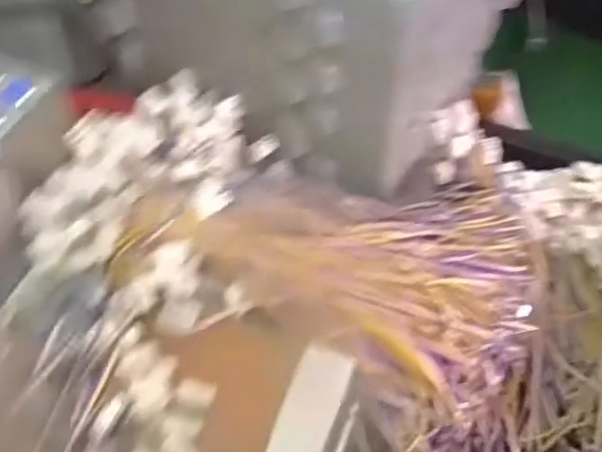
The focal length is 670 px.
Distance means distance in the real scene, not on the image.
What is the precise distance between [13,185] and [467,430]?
0.438m

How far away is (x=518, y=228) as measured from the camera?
65.4 cm

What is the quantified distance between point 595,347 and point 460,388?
24.1 cm

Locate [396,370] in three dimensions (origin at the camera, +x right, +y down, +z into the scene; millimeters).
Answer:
(78, 116, 549)

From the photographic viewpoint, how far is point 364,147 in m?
0.604

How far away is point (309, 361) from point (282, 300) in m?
0.055

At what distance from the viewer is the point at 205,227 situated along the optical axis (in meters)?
0.525

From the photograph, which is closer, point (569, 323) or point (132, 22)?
point (132, 22)

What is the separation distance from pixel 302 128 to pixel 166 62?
16.7 centimetres

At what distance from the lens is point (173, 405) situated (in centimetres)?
47.4

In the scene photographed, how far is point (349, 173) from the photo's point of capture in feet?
2.076

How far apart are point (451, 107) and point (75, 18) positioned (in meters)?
0.399

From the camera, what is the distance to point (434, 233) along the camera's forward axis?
0.591m

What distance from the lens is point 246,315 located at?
0.540 metres

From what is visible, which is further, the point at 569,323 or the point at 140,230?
the point at 569,323

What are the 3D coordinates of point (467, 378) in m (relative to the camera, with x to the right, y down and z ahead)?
(0.146, 0.132, 0.588)

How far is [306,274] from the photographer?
1.754 feet

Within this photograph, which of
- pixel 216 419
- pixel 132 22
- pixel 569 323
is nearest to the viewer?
pixel 216 419

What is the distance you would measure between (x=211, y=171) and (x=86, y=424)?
225mm

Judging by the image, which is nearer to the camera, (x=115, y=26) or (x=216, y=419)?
(x=216, y=419)

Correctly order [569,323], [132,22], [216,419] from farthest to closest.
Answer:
[569,323] → [132,22] → [216,419]

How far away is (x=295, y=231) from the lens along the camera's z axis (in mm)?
540

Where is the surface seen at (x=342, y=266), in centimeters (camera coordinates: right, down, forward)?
(3.4, 3.2, 54.4)
